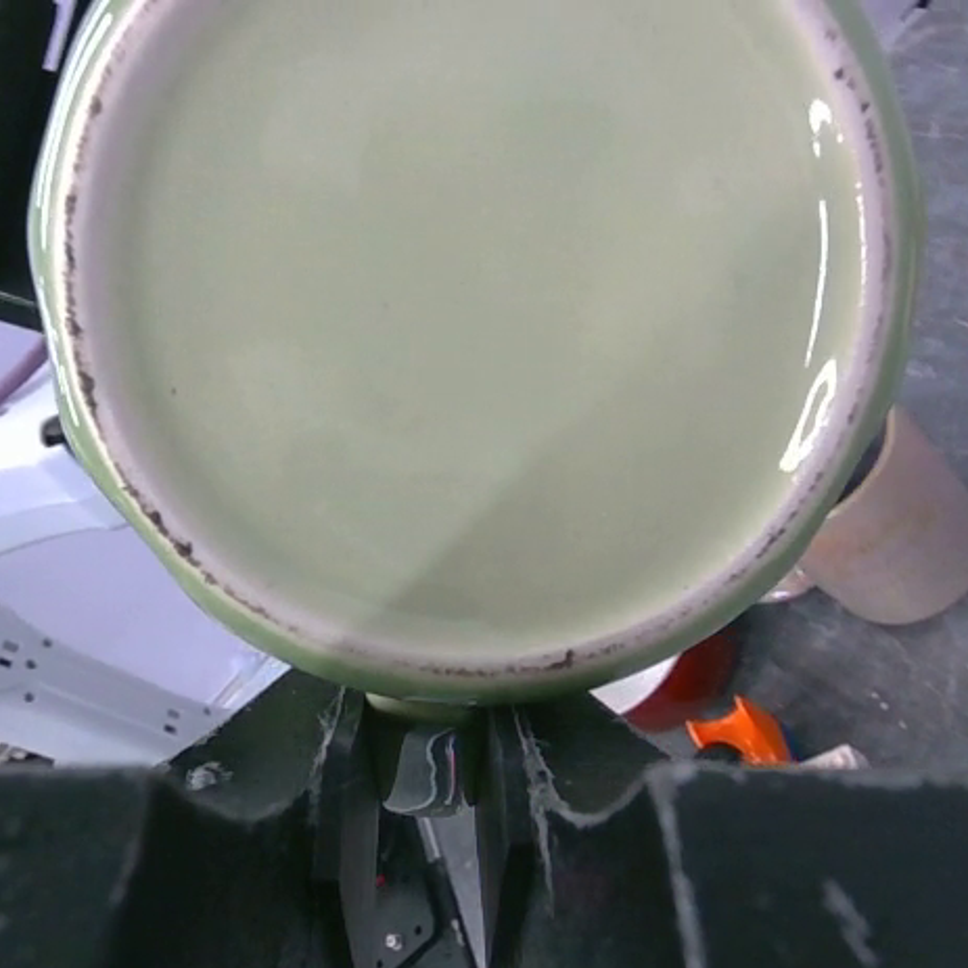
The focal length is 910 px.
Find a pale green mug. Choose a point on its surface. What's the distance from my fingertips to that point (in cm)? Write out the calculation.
Where the fingertips would meet: at (428, 606), depth ≈ 15.0 cm
Pale green mug: at (477, 249), depth ≈ 7.7 cm
Ahead = object depth - fingertip depth = 7.7 - 15.0 = -7.3 cm
Right of the fingertips ≈ 0.5 cm
Down from the fingertips ≈ -3.9 cm
Total distance = sqrt(ahead^2 + right^2 + down^2) = sqrt((-7.3)^2 + 0.5^2 + (-3.9)^2) = 8.3 cm
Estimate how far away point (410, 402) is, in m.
0.08
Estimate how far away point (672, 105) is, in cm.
7.4
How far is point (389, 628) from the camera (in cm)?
8.1
